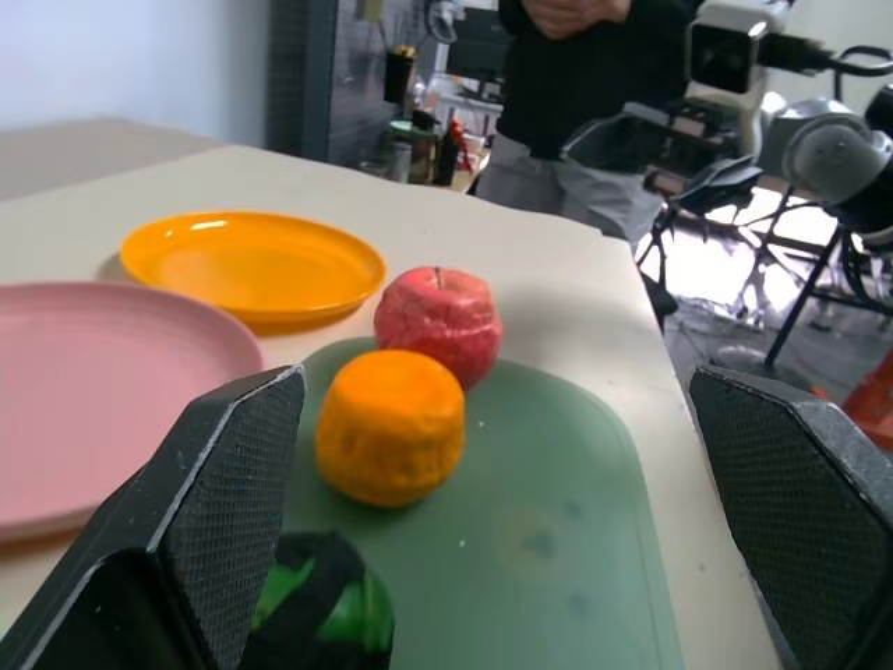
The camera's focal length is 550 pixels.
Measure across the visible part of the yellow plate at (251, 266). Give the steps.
Real span ≈ 19.2 cm
Endpoints: (121, 260), (383, 274)
Apparent span = √((383 - 121)² + (274 - 260)²) = 262 px
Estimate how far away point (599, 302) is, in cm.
54.3
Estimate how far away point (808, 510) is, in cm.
6.9
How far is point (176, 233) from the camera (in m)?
0.46
